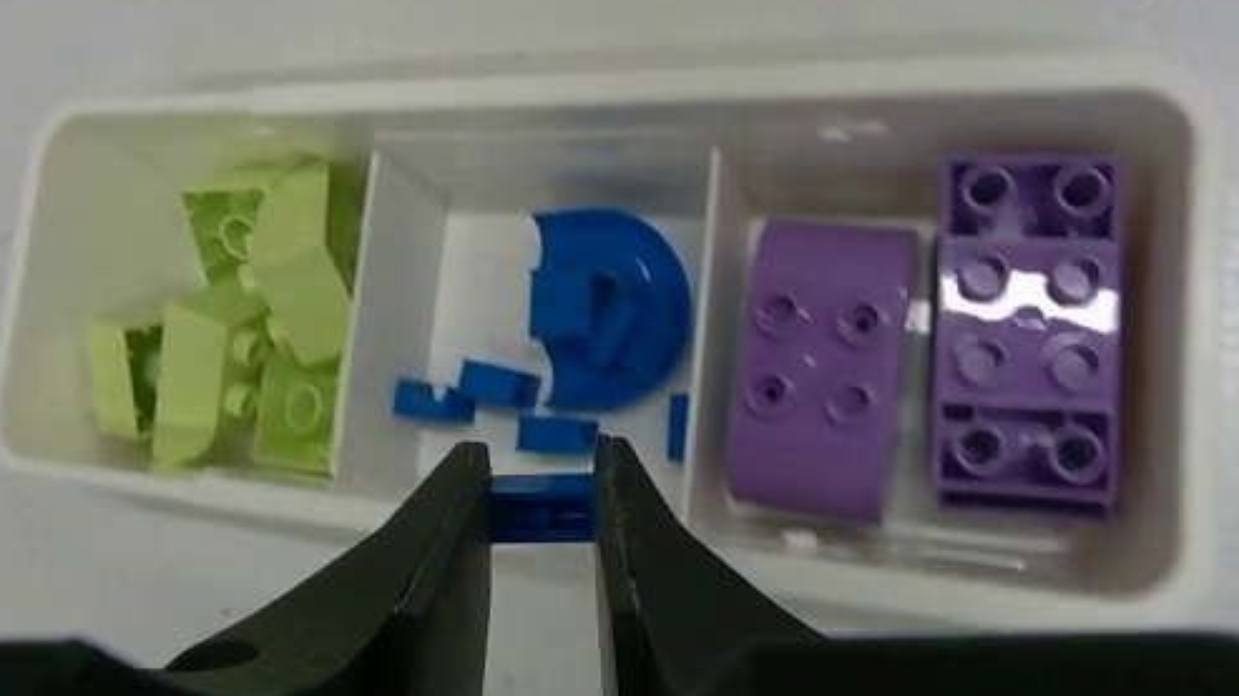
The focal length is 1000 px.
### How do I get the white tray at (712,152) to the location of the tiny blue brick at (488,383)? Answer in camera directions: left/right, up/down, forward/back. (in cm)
5.2 left; 5.2 down; 3.0 forward

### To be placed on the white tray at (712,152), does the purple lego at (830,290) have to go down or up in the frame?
up

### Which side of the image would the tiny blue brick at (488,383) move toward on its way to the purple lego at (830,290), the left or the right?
right

